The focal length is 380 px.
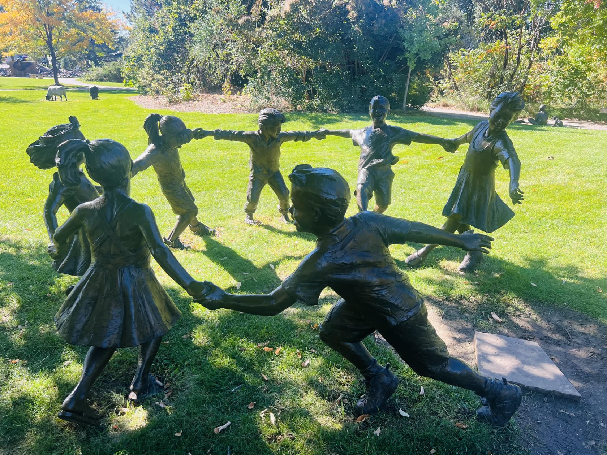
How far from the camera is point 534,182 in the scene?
32.6ft

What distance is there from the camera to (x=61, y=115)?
1880 cm

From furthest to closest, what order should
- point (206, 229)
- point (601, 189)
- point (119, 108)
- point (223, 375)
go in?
1. point (119, 108)
2. point (601, 189)
3. point (206, 229)
4. point (223, 375)

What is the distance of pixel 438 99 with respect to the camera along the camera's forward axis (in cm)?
2280

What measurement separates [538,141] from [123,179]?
13932mm

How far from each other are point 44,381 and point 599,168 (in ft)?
42.2

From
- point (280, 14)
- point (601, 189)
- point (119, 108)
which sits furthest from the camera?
point (119, 108)

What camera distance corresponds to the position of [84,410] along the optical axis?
2.91 m

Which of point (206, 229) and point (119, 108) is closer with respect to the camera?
point (206, 229)

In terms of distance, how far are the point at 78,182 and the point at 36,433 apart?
2.15 m

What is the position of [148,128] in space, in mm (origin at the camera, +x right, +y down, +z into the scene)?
(-2210, -1410, 5469)

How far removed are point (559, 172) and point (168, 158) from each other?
10.1 meters

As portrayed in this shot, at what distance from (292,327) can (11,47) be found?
4077 cm

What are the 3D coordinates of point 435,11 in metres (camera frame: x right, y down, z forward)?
(5.97, -9.80, 17.36)

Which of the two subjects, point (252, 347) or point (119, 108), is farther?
point (119, 108)

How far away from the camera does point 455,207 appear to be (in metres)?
5.28

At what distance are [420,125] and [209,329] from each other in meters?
13.2

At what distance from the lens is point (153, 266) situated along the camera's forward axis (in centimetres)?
589

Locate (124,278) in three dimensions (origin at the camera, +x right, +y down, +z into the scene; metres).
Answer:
(-1.33, 0.38, 2.86)

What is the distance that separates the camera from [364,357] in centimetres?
319

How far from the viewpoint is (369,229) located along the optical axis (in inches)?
98.7

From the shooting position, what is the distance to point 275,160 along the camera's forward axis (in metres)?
6.74

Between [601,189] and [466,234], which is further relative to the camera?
[601,189]
